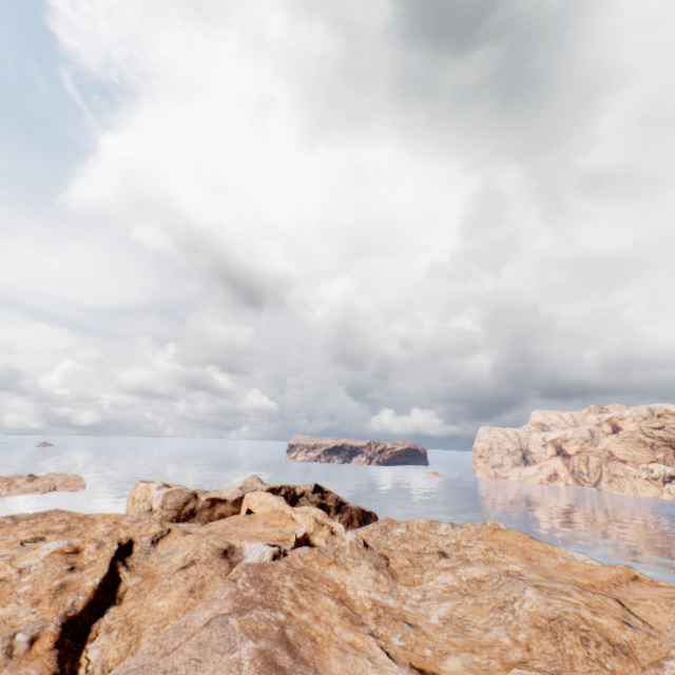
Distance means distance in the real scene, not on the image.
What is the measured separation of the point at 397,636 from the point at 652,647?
1341 cm

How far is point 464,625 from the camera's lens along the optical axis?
21641 millimetres

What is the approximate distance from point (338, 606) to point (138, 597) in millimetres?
16214

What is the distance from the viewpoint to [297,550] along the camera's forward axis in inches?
1252

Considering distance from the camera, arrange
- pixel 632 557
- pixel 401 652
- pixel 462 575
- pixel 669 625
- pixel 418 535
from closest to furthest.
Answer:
pixel 401 652, pixel 669 625, pixel 462 575, pixel 418 535, pixel 632 557

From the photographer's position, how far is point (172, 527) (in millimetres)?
38281

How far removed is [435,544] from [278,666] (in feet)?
93.8

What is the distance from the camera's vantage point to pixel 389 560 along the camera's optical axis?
32125 mm

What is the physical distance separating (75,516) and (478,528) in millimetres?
59399

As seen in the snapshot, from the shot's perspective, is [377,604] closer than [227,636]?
No

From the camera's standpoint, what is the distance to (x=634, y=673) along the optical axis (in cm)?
1667

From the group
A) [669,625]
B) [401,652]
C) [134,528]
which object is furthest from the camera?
[134,528]

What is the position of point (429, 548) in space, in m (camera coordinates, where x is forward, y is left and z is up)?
(38.47, -10.52, -24.10)

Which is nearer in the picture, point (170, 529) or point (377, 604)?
point (377, 604)

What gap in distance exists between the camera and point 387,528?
5206 cm

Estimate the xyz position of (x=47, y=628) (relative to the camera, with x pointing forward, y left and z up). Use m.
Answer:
(20.41, 17.50, -17.57)

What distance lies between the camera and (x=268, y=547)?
97.2 feet

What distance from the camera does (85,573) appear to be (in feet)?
88.2

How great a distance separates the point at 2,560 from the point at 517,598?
40.2 meters

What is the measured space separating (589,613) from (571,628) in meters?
1.99

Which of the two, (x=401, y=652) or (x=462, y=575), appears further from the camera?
(x=462, y=575)

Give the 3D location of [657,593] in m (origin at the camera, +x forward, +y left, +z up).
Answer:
(25.89, -24.56, -19.62)

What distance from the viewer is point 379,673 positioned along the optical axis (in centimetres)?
1694
